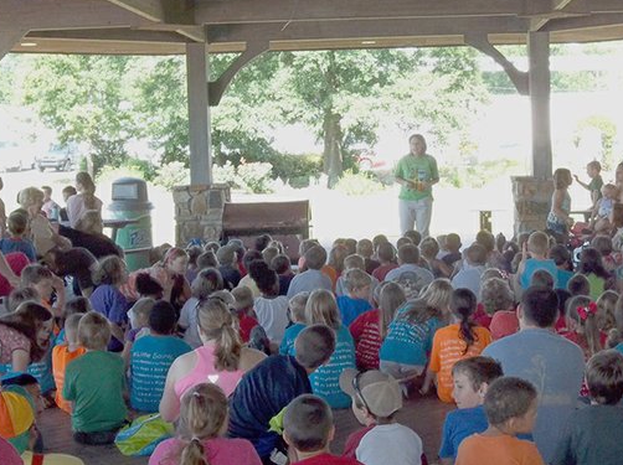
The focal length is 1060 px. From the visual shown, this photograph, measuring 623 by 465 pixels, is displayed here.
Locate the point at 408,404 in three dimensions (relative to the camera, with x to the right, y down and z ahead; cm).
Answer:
(57, 100, 617)

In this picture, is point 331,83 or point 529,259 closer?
point 529,259

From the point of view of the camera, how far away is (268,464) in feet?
14.8

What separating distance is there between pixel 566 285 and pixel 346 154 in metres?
23.1

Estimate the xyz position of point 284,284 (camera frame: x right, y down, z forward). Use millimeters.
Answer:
(-189, 371, 7584)

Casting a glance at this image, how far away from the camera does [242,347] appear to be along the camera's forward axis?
5.03 meters

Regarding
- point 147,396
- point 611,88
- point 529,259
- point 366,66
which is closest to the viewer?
point 147,396

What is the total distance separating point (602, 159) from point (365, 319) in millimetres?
29032

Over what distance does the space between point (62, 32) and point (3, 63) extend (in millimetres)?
37542

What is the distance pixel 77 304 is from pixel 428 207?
228 inches

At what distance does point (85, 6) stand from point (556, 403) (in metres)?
7.64

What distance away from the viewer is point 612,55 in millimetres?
46738

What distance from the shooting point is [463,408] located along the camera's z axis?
4128mm

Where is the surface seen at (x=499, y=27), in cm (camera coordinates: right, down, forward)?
(229, -249, 1273)

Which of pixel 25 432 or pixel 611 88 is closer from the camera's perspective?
pixel 25 432

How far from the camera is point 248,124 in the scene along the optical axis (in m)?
28.8

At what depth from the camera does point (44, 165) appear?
3690 centimetres

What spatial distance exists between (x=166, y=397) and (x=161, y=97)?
26846 mm

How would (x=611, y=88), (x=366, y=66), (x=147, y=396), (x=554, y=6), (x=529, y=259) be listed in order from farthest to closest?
1. (x=611, y=88)
2. (x=366, y=66)
3. (x=554, y=6)
4. (x=529, y=259)
5. (x=147, y=396)

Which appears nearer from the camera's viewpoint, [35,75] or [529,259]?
[529,259]

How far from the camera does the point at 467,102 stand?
30437 mm

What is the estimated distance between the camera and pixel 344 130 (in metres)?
29.3

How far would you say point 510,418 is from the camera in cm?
352
